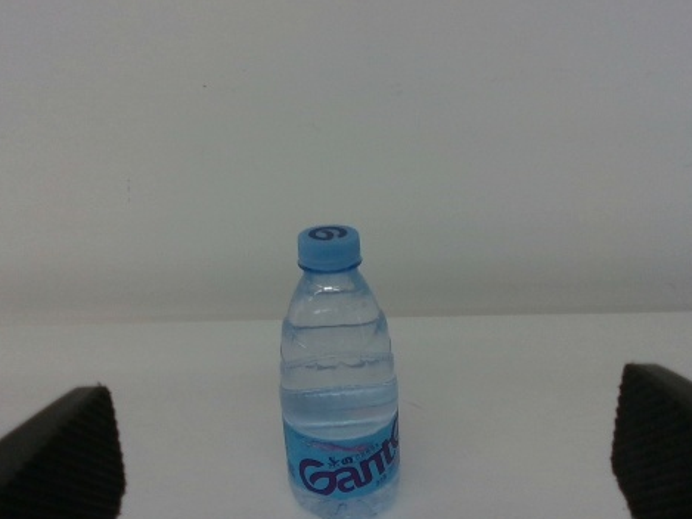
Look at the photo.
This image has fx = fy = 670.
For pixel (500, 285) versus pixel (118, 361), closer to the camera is pixel (118, 361).
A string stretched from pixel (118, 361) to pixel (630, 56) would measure 19.4 in.
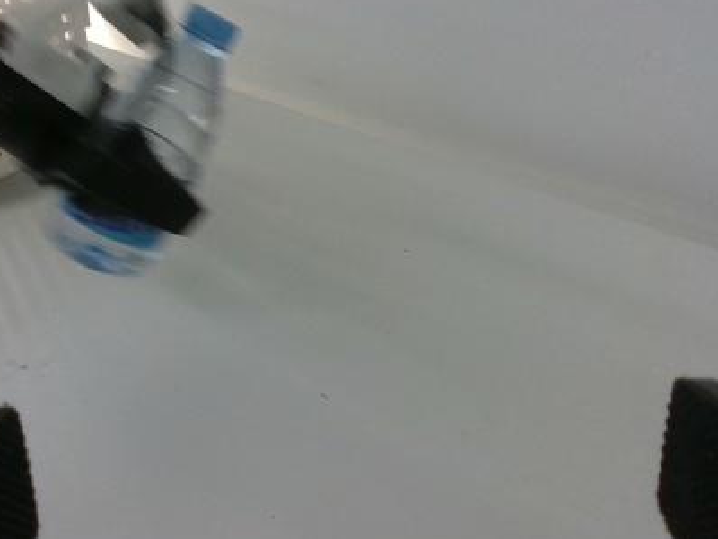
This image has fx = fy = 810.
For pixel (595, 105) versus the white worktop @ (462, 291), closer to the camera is the white worktop @ (462, 291).
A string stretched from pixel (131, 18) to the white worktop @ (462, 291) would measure 11.6 in.
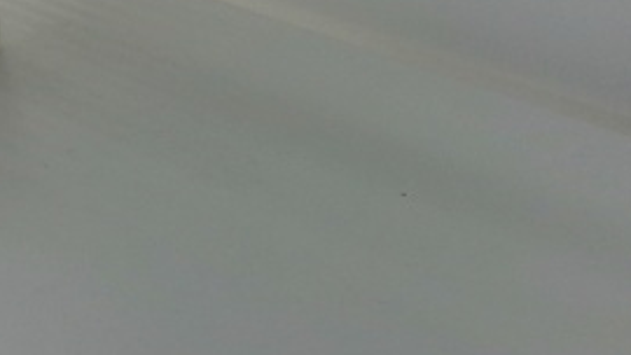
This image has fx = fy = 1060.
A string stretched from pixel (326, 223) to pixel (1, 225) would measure 7.2 in.
